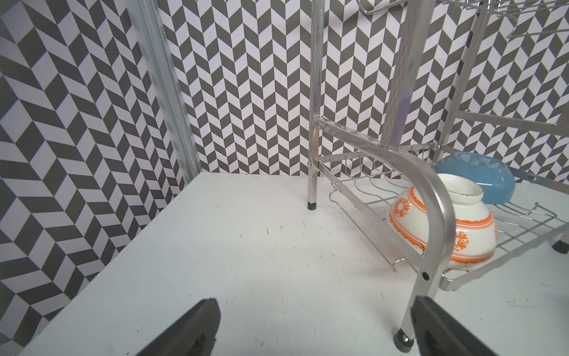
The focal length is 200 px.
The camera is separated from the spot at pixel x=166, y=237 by 30 centimetres.
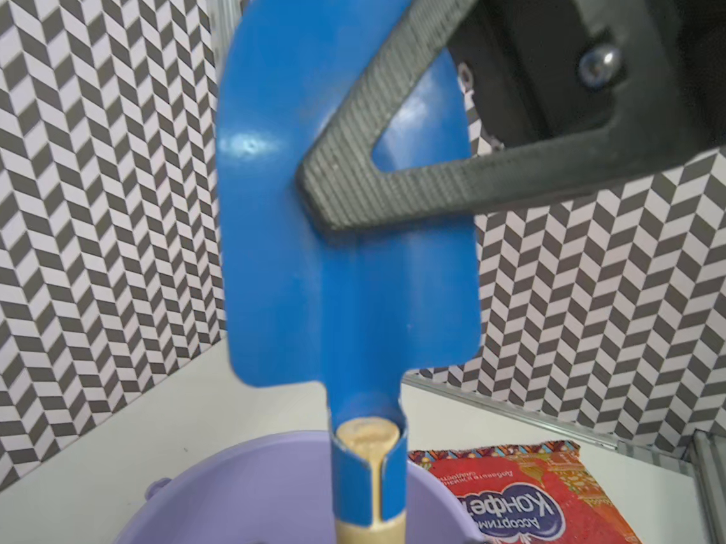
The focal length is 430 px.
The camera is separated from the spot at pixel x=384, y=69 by 9 centimetres.
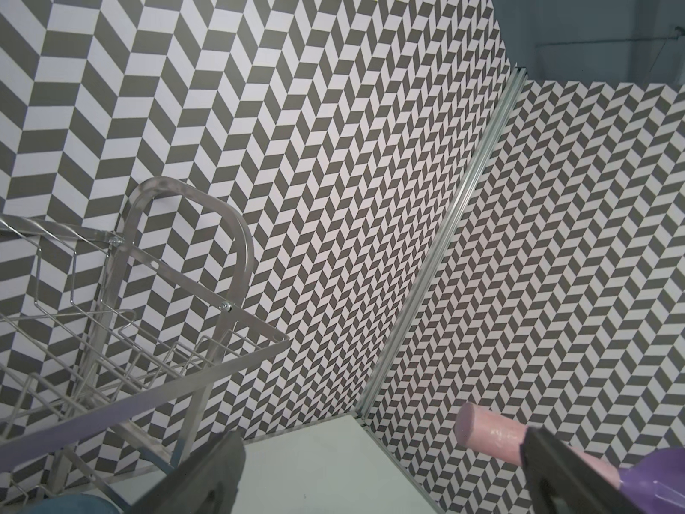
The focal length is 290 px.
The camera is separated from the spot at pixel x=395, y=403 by 79 centimetres.
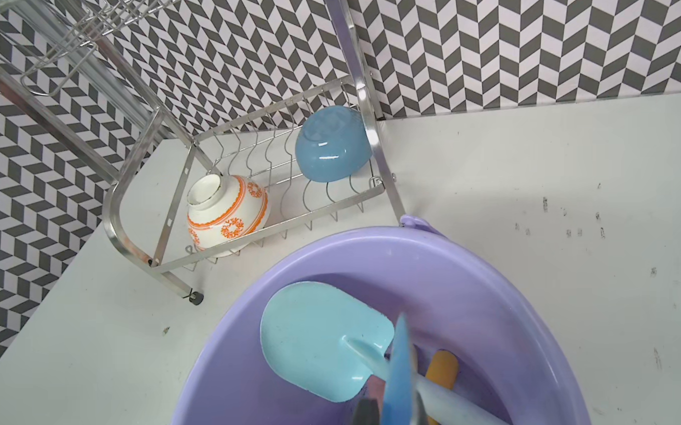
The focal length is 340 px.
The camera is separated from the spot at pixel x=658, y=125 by 36 centimetres.
